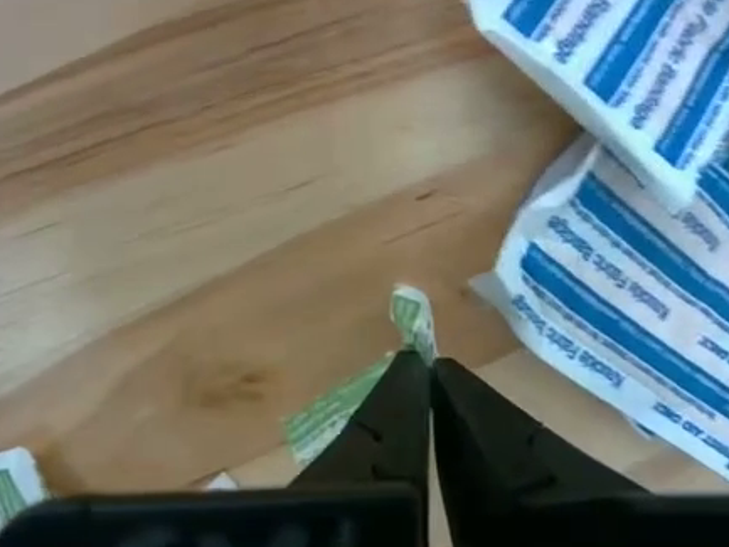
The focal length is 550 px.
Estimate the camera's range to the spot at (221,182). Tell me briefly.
Looking through the camera, the spot at (221,182) is about 4.1 inches away.
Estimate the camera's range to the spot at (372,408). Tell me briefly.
Looking through the camera, the spot at (372,408) is about 3.2 inches away.
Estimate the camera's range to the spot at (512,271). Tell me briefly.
Looking through the camera, the spot at (512,271) is about 4.0 inches away.
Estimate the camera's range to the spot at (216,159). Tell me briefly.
Looking through the camera, the spot at (216,159) is about 4.0 inches away.
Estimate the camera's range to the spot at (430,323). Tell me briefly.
Looking through the camera, the spot at (430,323) is about 4.6 inches away.
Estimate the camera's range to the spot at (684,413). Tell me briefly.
Looking through the camera, the spot at (684,413) is about 4.7 inches away.
